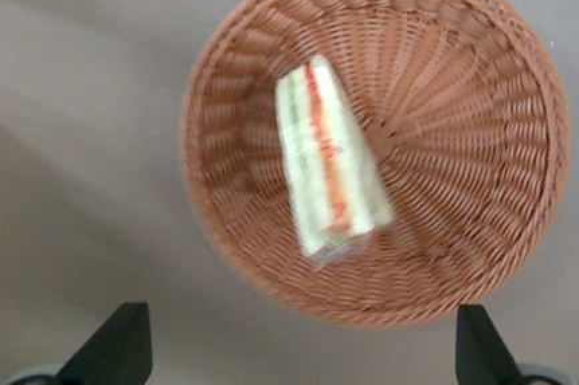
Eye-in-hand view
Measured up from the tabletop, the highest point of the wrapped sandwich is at 5.1 in.
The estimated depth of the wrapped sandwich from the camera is 13.4 in.
